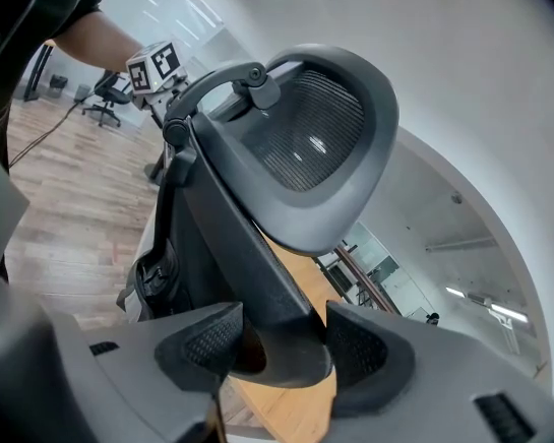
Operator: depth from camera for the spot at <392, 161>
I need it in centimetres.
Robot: It's about 303.7 cm away.
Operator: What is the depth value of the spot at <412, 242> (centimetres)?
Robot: Its depth is about 403.0 cm.
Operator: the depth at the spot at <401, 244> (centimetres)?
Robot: Close to 456.1 cm.
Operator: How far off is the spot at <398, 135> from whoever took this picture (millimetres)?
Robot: 1108 mm from the camera.
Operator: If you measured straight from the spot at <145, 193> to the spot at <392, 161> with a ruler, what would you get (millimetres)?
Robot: About 4678 mm.
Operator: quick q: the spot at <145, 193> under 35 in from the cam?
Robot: no
